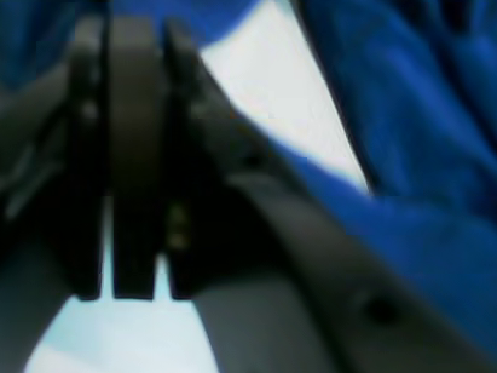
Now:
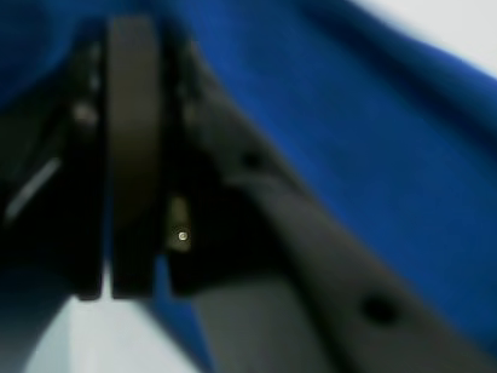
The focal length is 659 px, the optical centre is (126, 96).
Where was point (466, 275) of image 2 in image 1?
hidden
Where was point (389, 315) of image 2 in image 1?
on the gripper
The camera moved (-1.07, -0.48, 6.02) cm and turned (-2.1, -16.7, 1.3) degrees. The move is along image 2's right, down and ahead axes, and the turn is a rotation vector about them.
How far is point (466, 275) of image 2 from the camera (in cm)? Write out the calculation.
Same point in image 1: hidden, so can't triangulate
Depth: about 16.1 cm
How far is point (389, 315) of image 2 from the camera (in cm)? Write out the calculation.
Same point in image 1: it moves with the camera, so can't triangulate
Depth: about 6.4 cm
